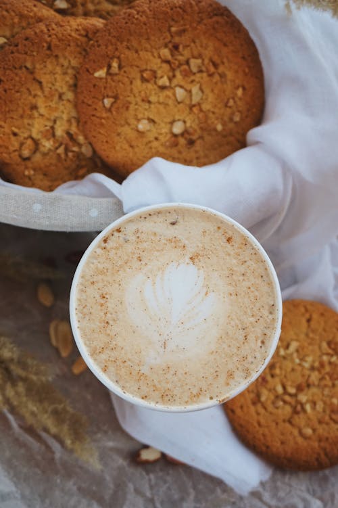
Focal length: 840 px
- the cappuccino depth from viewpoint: 35.2 centimeters
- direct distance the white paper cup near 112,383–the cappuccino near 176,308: 4.1 centimeters
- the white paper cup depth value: 34.9 centimeters
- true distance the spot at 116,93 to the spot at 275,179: 8.3 centimeters
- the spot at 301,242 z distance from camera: 43.4 centimeters
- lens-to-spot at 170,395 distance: 35.1 centimeters
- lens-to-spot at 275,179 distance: 39.1 centimeters
